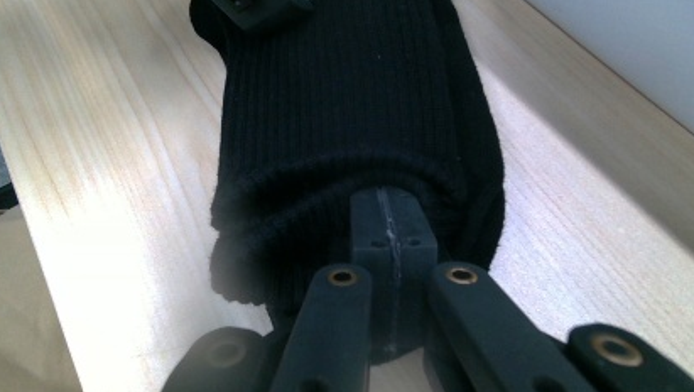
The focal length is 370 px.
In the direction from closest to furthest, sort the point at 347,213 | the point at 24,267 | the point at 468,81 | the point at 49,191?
the point at 347,213 < the point at 468,81 < the point at 49,191 < the point at 24,267

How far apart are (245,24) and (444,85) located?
0.206ft

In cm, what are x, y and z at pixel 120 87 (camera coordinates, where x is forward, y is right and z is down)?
(15.5, -9.6, -4.6)

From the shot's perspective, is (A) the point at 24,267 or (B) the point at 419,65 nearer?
(B) the point at 419,65

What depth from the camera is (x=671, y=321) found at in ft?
0.331

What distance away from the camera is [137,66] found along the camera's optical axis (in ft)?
0.513

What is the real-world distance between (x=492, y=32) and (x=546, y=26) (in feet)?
0.061

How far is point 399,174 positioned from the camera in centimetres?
9.2

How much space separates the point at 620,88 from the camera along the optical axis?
0.120 meters

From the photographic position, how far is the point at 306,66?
109mm

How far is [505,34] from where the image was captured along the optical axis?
0.132m

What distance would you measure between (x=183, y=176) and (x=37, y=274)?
7.32 inches

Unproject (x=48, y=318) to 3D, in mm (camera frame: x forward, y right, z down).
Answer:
(236, -193, 79)

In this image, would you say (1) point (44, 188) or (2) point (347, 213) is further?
(1) point (44, 188)

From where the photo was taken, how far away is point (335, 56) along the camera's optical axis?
0.358 feet

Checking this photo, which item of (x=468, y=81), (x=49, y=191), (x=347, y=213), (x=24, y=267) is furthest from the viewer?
(x=24, y=267)

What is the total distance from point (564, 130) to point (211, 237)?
12.5 centimetres

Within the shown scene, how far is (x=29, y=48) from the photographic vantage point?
0.170 meters

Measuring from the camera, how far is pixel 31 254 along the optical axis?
24.7 centimetres

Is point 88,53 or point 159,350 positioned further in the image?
point 88,53

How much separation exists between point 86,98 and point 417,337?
167mm

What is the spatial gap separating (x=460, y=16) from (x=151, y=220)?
0.139 metres

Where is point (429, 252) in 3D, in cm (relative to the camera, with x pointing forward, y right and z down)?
(6.4, 1.4, 1.0)
